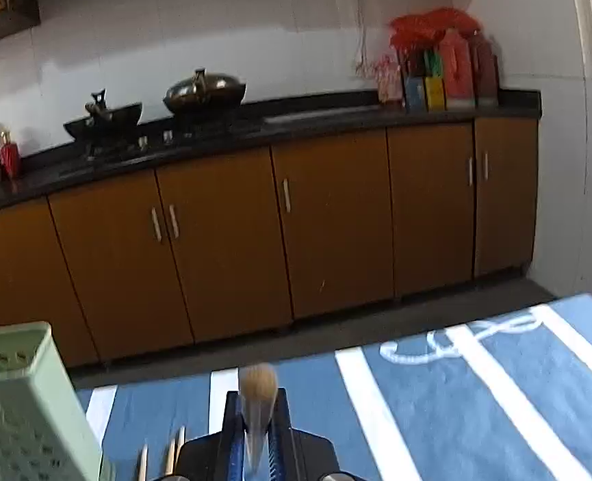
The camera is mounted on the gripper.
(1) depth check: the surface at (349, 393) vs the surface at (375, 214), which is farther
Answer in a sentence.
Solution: Between the surface at (375, 214) and the surface at (349, 393), the one that lies farther from the camera is the surface at (375, 214).
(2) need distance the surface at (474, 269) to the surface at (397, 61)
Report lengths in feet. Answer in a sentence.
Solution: The actual distance between the surface at (474, 269) and the surface at (397, 61) is close to 3.3 ft.
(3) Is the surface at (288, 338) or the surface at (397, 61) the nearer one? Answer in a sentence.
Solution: Comparing the surface at (288, 338) and the surface at (397, 61), the smaller distance from the camera belongs to the surface at (288, 338).
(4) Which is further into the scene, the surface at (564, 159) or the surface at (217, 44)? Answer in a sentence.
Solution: Of the surface at (564, 159) and the surface at (217, 44), the one with the larger depth is the surface at (217, 44).
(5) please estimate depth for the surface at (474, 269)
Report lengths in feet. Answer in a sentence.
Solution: The surface at (474, 269) is at a depth of 5.6 ft.
